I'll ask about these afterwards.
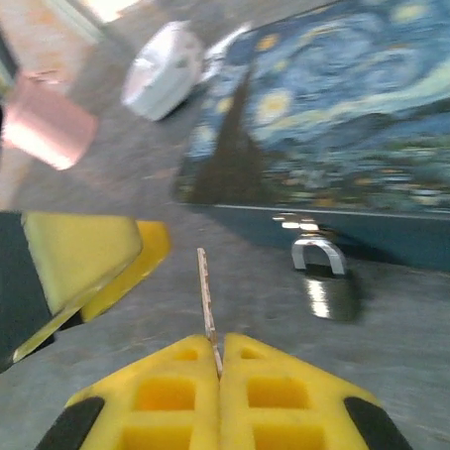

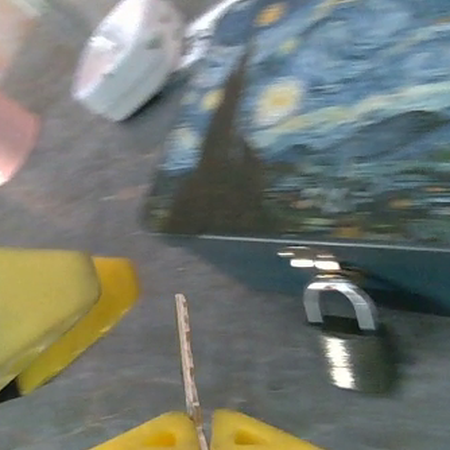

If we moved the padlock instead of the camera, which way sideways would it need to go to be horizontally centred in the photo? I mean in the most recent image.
Left.
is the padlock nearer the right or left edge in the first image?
Right.
